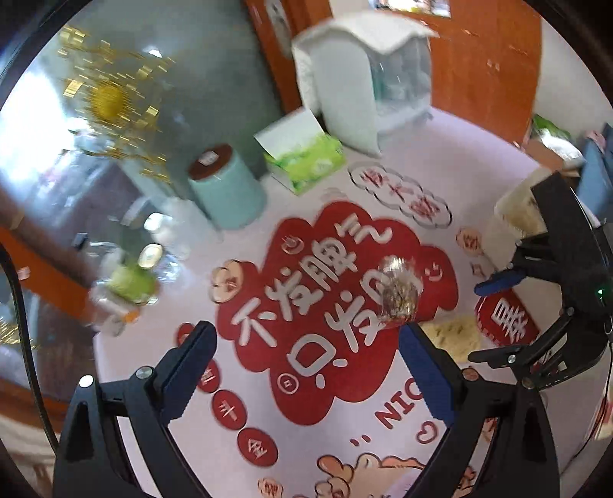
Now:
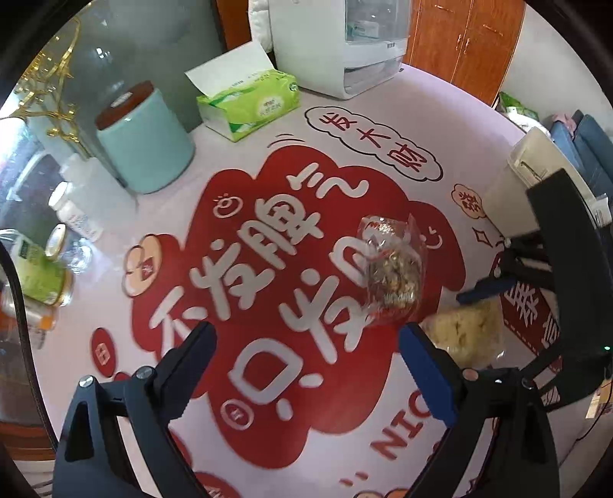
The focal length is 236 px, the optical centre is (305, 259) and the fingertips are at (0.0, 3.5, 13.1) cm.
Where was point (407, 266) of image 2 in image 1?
[408, 291]
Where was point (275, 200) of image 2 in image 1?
[325, 243]
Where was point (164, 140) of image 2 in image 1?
[245, 192]
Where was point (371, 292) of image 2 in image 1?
[384, 307]
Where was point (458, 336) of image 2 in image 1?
[438, 337]
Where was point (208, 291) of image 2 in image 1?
[277, 302]
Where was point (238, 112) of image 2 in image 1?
[298, 173]
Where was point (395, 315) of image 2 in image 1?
[398, 323]
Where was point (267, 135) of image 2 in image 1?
[321, 189]
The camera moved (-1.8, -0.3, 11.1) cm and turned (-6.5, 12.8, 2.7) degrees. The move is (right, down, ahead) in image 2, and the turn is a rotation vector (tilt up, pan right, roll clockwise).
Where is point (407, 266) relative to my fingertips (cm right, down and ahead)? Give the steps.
Match in image 1: (408, 291)
Lens distortion: too large to triangulate
Depth by eye ~ 17.7 cm
Right of the camera ~ 8.3 cm
Down from the camera ~ 0.6 cm
From the fingertips = (right, down, depth) - fingertips = (8.3, 0.6, 17.7) - (0.0, 3.5, 13.1) = (8.3, -2.9, 4.6) cm
Between the fingers? no
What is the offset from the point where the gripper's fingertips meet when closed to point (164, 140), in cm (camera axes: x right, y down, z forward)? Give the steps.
Match in image 1: (245, 192)
Lens distortion: too large to triangulate
Depth by eye ~ 22.3 cm
Right of the camera ~ -17.1 cm
Down from the camera ~ -14.6 cm
From the fingertips = (right, down, depth) - fingertips = (-17.1, -14.6, 22.3) - (0.0, 3.5, 13.1) = (-17.1, -18.1, 9.2) cm
Between the fingers? no
